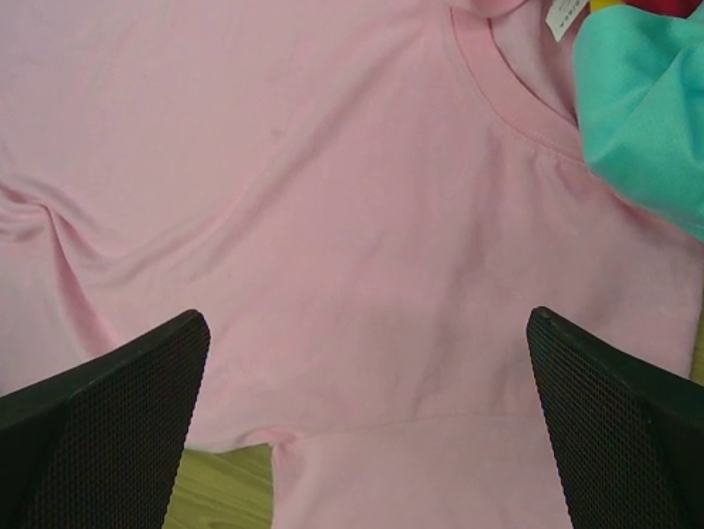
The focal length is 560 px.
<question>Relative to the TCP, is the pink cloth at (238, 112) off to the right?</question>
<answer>No.</answer>
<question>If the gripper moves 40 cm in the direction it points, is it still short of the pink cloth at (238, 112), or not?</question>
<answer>No.</answer>
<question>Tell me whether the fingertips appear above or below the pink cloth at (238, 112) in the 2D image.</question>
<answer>Below.</answer>
